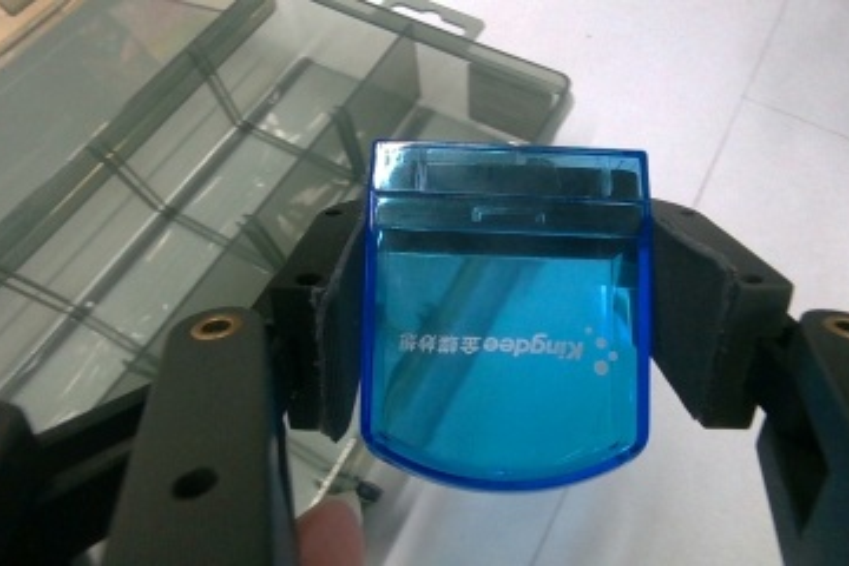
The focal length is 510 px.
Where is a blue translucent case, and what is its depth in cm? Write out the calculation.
Location: (505, 364)
Opposite edges: (502, 489), (511, 147)
Apparent span = √((511 − 502)² + (489 − 147)²) = 342 px
Real span ≈ 5.5 cm
Depth = focal length × real span ÷ apparent span = 510 × 5.5 ÷ 342 = 8.2 cm
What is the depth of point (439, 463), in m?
0.078
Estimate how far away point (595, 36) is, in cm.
24.2
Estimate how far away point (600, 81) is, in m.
0.230
